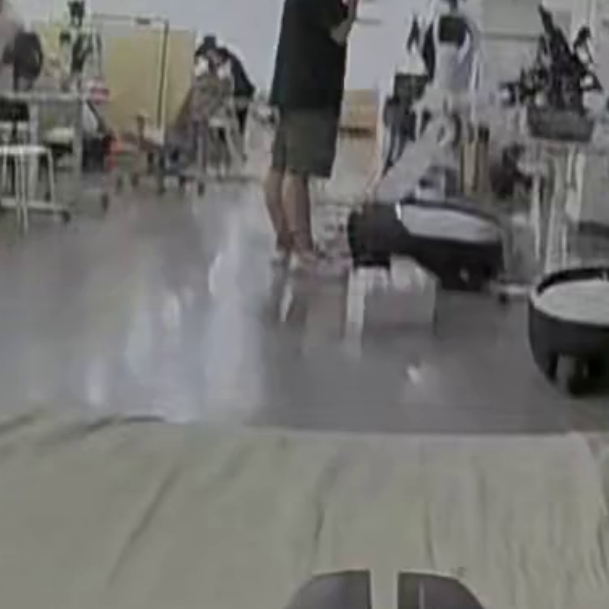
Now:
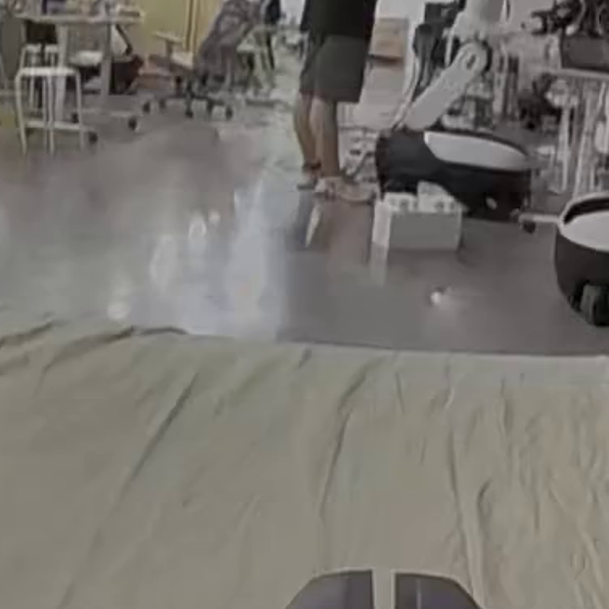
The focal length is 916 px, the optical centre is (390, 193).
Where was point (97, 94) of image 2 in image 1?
[69, 171]
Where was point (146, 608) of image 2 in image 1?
out of view
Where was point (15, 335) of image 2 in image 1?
out of view
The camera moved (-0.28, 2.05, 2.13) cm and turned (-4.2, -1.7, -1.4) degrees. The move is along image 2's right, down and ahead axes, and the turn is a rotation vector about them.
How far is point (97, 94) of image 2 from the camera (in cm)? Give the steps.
Match in image 1: (69, 171)
Lens distortion: too large to triangulate
Estimated depth ≈ 598.4 cm
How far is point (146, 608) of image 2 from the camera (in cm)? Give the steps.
Match in image 1: out of view, so can't triangulate
Estimated depth ≈ 51.7 cm
